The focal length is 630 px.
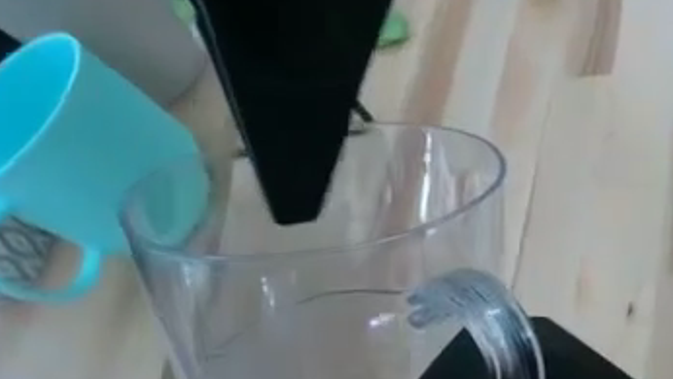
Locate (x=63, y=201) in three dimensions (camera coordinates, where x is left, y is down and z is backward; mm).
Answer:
(121, 6, -309)

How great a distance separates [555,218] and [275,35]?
1.011 feet

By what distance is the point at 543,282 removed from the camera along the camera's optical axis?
0.378 meters

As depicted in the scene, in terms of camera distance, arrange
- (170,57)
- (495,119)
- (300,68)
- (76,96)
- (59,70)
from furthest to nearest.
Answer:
(495,119), (170,57), (59,70), (76,96), (300,68)

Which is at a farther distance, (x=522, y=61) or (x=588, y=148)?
(x=522, y=61)

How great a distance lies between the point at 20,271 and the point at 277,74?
323mm

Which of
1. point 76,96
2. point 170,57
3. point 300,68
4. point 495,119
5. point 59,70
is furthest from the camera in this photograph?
point 495,119

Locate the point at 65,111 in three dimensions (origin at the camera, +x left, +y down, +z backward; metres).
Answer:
(0.113, -0.032, -0.294)

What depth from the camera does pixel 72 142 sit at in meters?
0.299

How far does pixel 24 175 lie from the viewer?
295 mm

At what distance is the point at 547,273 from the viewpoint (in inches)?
14.98

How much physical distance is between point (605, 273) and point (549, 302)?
39 millimetres

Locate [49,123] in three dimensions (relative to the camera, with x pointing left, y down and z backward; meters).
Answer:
(0.118, -0.027, -0.291)

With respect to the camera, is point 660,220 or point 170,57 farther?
point 170,57

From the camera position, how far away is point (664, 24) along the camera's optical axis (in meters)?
0.422

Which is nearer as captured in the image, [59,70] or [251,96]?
[251,96]

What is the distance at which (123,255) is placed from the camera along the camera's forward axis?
1.233 feet

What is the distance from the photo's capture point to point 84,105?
302mm

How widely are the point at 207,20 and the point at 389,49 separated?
459 mm

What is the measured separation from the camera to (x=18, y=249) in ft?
1.315

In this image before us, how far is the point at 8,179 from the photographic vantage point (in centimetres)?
29.4

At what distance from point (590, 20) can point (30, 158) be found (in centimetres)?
38.0

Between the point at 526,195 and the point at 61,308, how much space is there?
29.2cm
